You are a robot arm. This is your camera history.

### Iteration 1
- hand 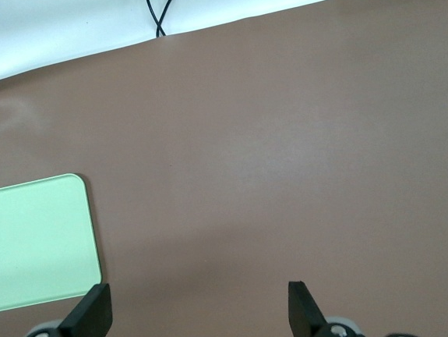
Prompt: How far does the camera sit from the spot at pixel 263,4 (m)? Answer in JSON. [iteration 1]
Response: {"estimate_m": 0.664}

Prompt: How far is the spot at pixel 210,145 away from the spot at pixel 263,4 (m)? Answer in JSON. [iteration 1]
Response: {"estimate_m": 0.327}


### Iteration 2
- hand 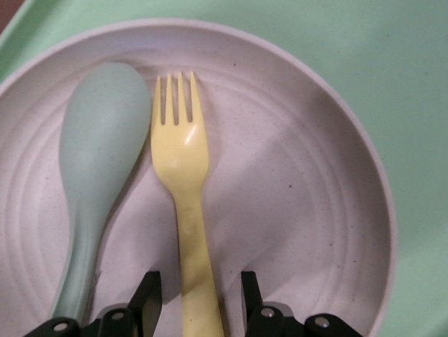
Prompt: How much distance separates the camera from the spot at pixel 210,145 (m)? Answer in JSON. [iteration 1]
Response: {"estimate_m": 0.652}


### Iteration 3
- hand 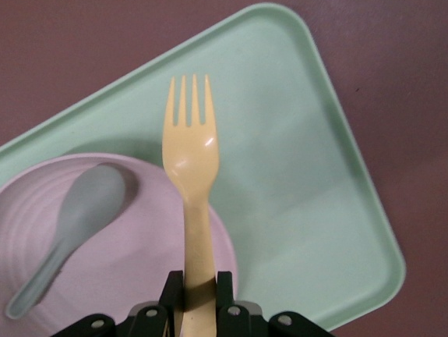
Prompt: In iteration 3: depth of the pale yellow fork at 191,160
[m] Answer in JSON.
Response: {"estimate_m": 0.152}

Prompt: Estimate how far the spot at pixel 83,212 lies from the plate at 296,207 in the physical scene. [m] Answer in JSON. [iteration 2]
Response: {"estimate_m": 0.101}

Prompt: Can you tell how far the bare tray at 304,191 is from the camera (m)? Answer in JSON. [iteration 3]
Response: {"estimate_m": 0.244}

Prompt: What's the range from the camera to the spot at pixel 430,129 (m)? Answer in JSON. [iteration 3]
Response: {"estimate_m": 0.244}

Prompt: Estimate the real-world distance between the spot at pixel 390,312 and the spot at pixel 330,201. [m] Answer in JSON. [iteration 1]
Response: {"estimate_m": 0.257}

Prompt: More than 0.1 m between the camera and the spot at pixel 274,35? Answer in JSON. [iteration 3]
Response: {"estimate": true}

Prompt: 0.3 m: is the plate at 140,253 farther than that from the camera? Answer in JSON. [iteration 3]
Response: {"estimate": false}

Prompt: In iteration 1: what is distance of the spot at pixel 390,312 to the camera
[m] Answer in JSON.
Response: {"estimate_m": 0.609}

